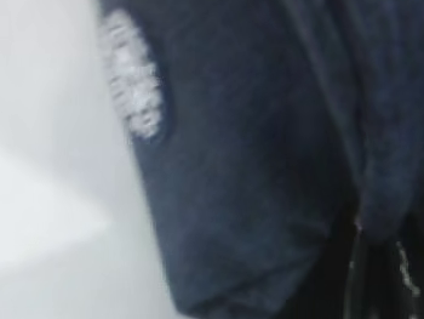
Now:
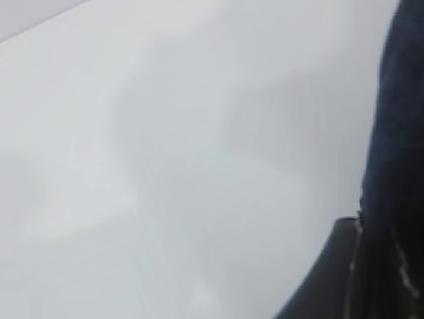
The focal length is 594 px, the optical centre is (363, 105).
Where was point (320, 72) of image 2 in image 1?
out of view
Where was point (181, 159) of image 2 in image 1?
out of view
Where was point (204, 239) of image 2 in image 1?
out of view
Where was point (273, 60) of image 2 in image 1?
out of view
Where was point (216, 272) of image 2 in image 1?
out of view
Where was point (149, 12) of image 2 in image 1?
out of view
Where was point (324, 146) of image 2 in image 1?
out of view
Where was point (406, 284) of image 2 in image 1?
on the gripper
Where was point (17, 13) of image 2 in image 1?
out of view
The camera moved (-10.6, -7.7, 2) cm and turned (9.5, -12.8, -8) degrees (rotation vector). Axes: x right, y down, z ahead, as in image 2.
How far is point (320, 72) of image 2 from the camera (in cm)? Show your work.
Match in image 1: out of view, so can't triangulate
Depth ≈ 31.1 cm
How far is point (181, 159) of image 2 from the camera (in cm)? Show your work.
Match in image 1: out of view, so can't triangulate
Depth ≈ 28.8 cm
